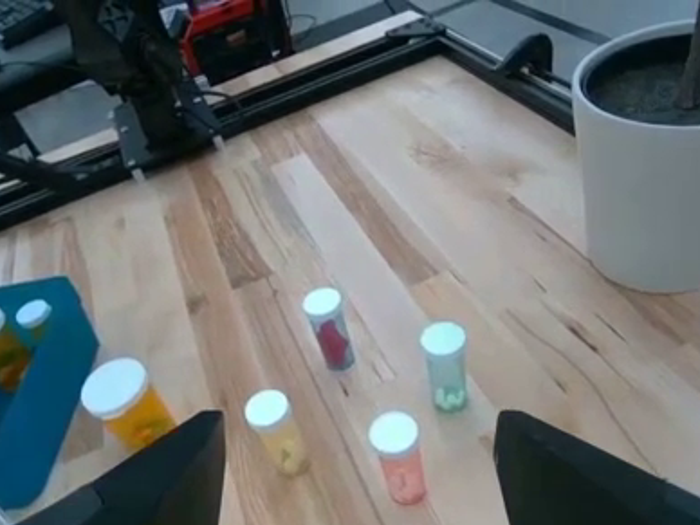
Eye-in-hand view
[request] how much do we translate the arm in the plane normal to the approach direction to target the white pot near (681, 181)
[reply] Right: 20.3 cm, then up: 1.9 cm
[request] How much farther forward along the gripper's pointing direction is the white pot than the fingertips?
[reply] 24.8 cm
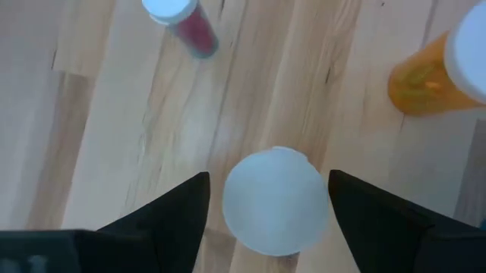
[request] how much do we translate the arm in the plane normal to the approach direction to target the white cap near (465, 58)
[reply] Right: 7.7 cm, then up: 5.3 cm
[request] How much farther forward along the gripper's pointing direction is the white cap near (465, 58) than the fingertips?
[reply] 0.5 cm
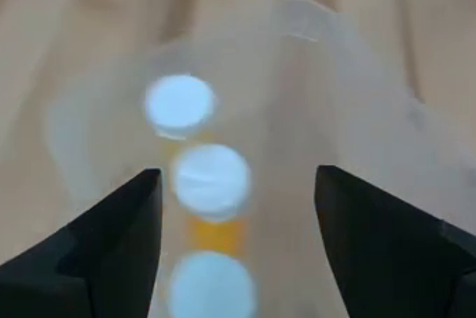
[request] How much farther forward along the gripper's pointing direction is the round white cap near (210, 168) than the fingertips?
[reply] 4.2 cm
